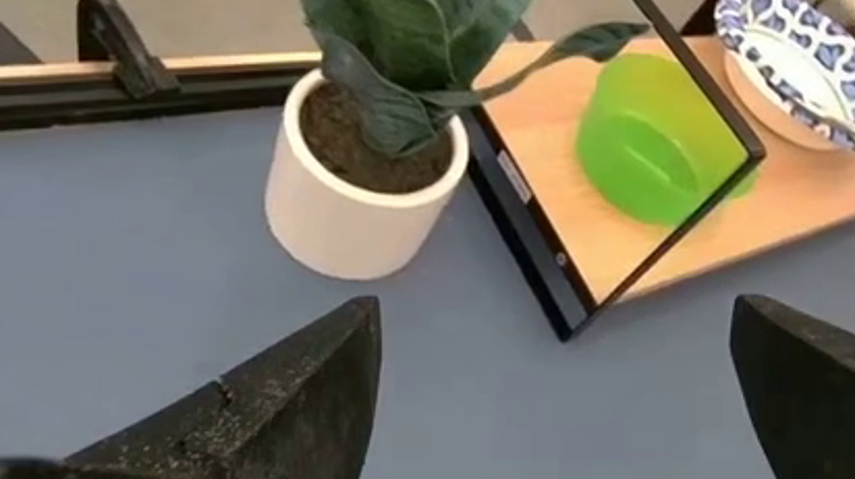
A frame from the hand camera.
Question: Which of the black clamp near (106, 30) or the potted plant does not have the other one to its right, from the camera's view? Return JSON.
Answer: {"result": "the potted plant"}

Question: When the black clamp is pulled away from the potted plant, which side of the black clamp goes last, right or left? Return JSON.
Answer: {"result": "right"}

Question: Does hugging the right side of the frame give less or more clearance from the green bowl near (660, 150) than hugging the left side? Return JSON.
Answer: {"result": "less"}

